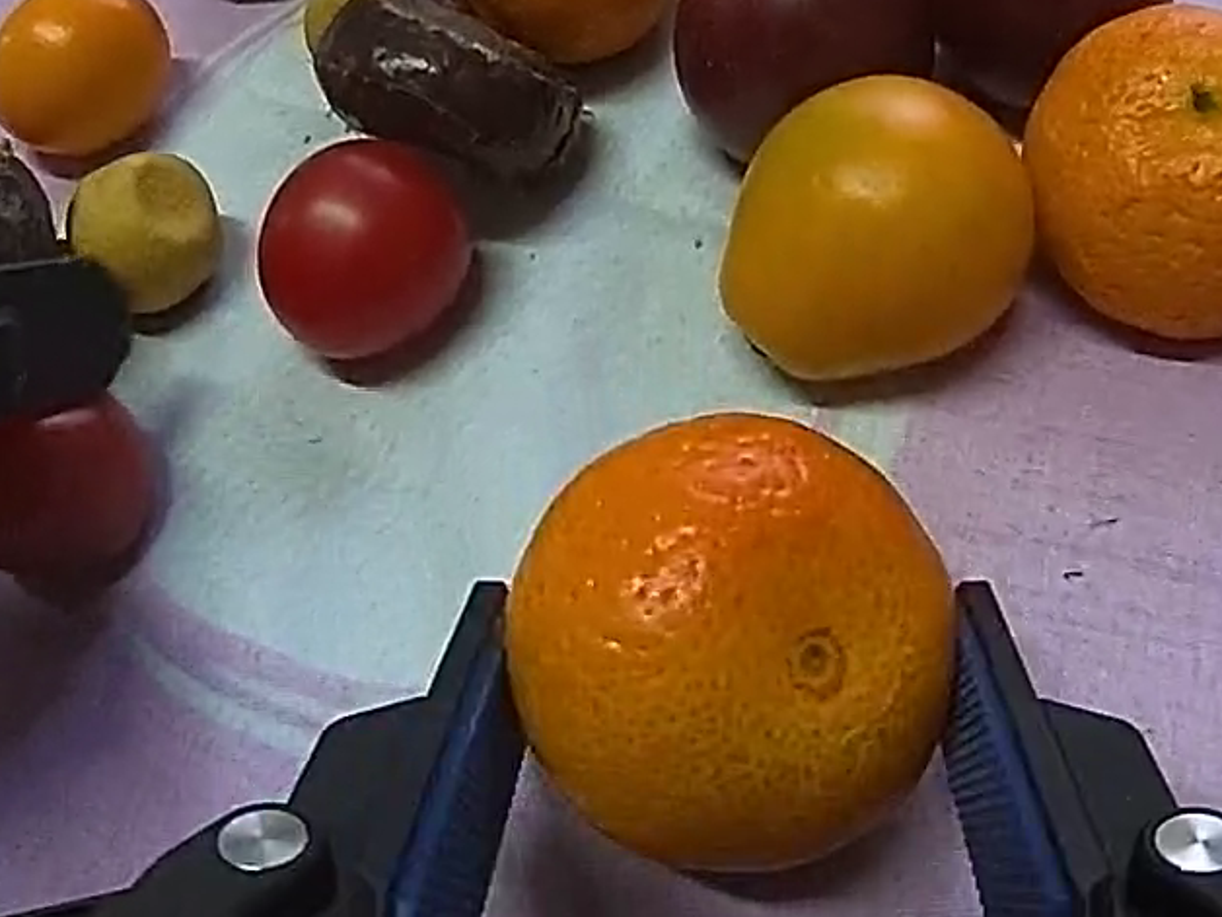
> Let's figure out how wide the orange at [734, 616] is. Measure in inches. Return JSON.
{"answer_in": 1.6}
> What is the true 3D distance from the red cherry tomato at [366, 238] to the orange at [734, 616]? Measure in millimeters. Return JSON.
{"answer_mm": 83}
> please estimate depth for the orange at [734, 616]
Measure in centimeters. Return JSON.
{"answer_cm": 9.8}
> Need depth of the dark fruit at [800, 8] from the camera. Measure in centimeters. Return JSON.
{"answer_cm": 16.3}
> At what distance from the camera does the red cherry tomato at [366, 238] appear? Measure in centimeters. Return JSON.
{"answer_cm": 15.5}
